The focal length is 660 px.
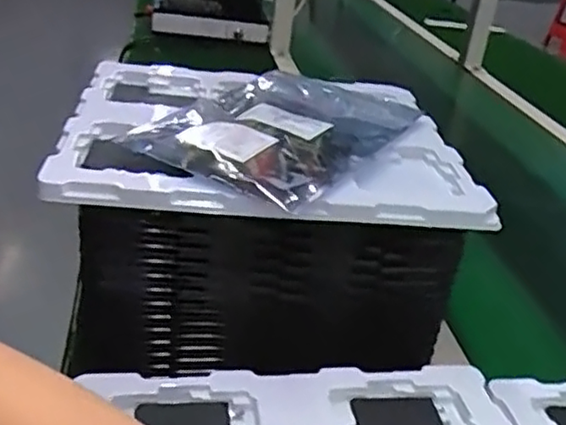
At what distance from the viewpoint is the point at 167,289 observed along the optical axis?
1.586ft

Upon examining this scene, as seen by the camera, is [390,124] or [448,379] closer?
[448,379]

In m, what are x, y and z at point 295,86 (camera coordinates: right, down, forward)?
(0.012, -0.122, 0.642)

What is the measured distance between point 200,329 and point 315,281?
0.318ft

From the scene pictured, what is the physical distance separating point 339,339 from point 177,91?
0.28 metres

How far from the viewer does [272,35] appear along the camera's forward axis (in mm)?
1297

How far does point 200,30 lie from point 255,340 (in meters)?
0.89

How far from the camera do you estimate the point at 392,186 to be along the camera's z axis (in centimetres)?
51.1

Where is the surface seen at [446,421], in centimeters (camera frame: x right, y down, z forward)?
(10.8, 13.8, 43.9)

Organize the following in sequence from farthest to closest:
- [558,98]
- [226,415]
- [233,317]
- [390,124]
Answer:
[558,98] > [390,124] > [233,317] > [226,415]

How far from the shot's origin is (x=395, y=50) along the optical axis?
170.1 centimetres

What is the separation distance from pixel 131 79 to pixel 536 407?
45.1 centimetres

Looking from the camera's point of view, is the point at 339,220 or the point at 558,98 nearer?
the point at 339,220

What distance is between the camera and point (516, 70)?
174.1cm

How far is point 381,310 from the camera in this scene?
20.25 inches

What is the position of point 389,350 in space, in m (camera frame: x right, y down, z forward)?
(0.086, 0.112, 0.533)

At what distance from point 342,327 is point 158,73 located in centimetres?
30.9

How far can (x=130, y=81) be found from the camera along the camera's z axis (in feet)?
2.06

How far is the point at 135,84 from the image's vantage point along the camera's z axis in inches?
24.51

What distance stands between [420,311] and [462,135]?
3.506 feet

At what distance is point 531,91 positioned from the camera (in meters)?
1.76

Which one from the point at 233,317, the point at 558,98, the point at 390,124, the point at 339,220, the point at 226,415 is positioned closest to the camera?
the point at 226,415
